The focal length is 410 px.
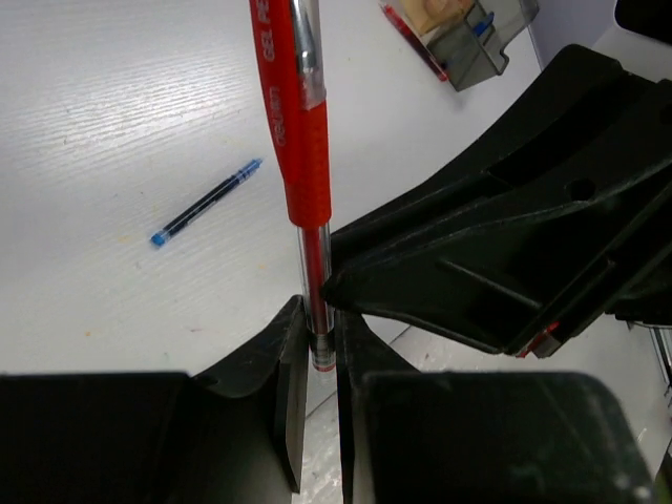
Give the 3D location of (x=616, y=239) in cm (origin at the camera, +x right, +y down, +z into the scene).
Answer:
(8.8, -0.6, 12.9)

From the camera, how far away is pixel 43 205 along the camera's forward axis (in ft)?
0.895

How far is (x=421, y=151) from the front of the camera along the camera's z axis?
486 mm

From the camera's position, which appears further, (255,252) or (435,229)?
(255,252)

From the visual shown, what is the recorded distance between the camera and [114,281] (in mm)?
294

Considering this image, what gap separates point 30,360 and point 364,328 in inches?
10.35

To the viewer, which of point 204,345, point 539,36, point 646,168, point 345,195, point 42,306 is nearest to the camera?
point 646,168

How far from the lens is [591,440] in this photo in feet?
0.101

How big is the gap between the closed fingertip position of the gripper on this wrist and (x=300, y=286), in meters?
0.233

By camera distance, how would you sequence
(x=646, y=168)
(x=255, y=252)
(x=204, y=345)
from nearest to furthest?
(x=646, y=168), (x=204, y=345), (x=255, y=252)

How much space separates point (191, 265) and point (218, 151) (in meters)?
0.098

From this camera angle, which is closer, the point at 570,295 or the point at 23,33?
the point at 570,295

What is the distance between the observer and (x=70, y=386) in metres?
0.034

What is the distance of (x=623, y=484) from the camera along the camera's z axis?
0.097 ft

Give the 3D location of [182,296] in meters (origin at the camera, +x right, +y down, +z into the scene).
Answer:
(-0.123, 0.030, 0.320)

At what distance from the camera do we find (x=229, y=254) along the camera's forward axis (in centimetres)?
34.5

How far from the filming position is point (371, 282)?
0.118 meters

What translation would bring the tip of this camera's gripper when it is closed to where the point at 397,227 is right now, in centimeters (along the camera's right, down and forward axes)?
(2.4, -2.6, -2.1)

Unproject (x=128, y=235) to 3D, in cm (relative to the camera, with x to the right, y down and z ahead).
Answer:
(-15.5, -1.6, 30.1)

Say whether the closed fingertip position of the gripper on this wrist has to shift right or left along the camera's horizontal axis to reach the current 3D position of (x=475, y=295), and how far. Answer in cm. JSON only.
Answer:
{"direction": "right", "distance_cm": 5.2}

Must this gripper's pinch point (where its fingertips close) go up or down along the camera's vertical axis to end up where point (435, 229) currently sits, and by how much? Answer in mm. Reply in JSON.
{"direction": "up", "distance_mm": 25}

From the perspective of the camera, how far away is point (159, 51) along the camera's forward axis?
1.058 feet

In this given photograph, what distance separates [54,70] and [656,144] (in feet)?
1.135

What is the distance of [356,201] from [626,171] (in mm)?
319

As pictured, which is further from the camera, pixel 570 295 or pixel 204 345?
pixel 204 345

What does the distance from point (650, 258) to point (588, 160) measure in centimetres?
4.4

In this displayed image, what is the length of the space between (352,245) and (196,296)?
0.774 feet
